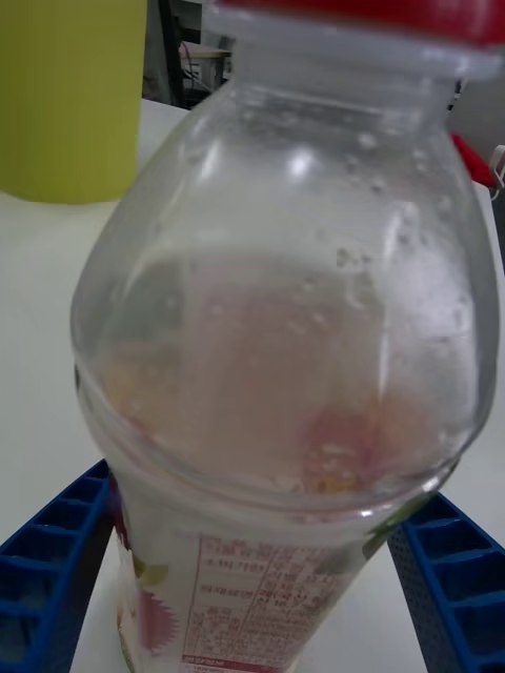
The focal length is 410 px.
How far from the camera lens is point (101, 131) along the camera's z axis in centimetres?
40.8

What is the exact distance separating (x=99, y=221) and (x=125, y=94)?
12.8 centimetres

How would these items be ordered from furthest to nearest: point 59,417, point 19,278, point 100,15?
point 100,15 > point 19,278 > point 59,417

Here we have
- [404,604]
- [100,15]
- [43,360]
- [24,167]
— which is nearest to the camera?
[404,604]

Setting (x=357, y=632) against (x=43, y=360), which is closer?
(x=357, y=632)

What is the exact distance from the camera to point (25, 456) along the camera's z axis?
0.672 feet

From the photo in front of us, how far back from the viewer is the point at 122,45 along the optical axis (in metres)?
0.376

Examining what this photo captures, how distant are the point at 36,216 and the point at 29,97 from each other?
0.340ft

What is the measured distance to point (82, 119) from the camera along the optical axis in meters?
0.390

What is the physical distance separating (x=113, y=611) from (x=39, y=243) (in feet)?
1.020

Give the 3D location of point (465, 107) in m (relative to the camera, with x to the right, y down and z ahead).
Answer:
(1.198, -1.292, 2.288)

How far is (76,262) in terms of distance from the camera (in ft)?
1.146

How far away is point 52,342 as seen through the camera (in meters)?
0.271

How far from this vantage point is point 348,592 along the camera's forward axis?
177mm

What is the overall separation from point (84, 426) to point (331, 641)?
0.155m

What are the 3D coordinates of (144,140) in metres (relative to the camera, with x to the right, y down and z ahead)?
(-0.166, -0.310, 0.643)

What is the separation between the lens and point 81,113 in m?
0.386

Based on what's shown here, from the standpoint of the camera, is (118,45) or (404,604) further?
(118,45)

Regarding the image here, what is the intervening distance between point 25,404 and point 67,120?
291 millimetres

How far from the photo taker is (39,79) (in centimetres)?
35.6

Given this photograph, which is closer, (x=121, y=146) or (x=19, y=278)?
(x=19, y=278)

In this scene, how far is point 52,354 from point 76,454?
0.263 ft

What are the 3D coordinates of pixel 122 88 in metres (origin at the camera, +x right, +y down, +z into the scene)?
(-0.125, -0.244, 0.399)
